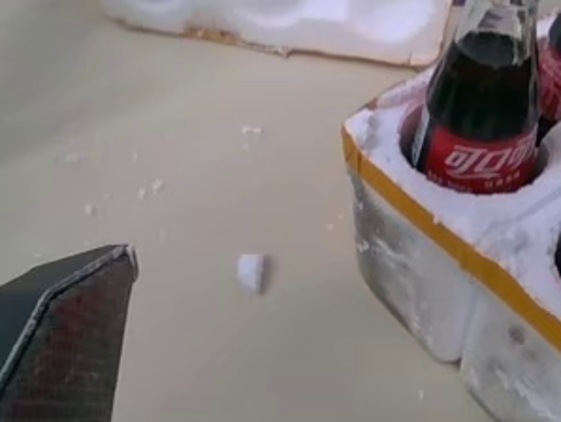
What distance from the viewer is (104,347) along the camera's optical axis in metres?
0.088

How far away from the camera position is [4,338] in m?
0.070

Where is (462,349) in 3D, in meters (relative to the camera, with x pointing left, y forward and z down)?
(-0.082, 0.333, 0.062)

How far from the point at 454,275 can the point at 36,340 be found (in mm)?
245

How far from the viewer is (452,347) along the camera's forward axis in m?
0.336

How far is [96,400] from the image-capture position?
0.084m

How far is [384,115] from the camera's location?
0.329 m

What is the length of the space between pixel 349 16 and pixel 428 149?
0.691 feet

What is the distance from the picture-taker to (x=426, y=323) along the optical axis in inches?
13.38

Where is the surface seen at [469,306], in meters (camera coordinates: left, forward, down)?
(-0.077, 0.299, 0.038)

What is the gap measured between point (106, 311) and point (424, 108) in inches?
9.51

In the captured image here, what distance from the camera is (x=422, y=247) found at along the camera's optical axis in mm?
307

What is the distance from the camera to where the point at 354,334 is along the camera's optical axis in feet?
1.231

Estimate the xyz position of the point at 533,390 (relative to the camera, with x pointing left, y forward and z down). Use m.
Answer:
(-0.099, 0.286, 0.070)

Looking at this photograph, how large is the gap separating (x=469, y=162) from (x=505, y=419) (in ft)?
0.369

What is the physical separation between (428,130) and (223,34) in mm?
268

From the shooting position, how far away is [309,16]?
497 mm

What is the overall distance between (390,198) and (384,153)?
2.0 centimetres
